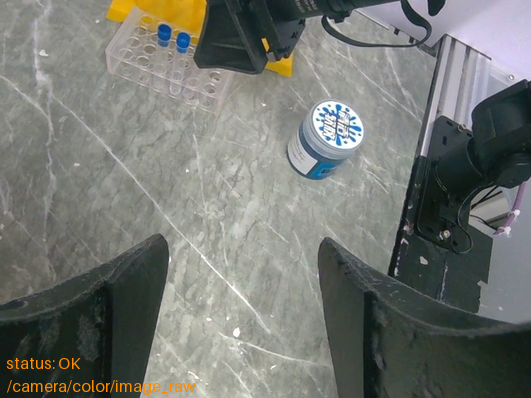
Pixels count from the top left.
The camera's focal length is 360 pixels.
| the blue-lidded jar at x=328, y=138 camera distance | 363 millimeters |
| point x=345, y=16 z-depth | 256 millimeters |
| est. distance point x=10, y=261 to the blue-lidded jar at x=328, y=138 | 311 millimeters |
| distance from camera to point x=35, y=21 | 394 millimeters |
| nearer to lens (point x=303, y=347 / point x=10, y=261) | point x=10, y=261 |
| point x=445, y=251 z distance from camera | 437 millimeters |
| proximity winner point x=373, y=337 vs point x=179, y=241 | point x=373, y=337 |
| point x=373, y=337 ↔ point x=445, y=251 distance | 409 millimeters |
